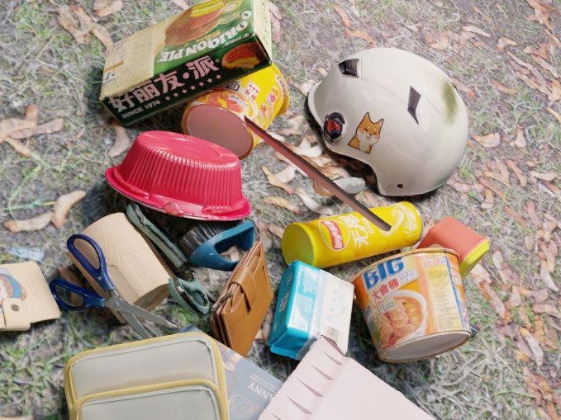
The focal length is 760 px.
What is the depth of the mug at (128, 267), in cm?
90.8
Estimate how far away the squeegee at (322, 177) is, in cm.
108.5
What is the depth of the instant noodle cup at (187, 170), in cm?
96.6
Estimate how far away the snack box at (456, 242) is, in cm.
112.2
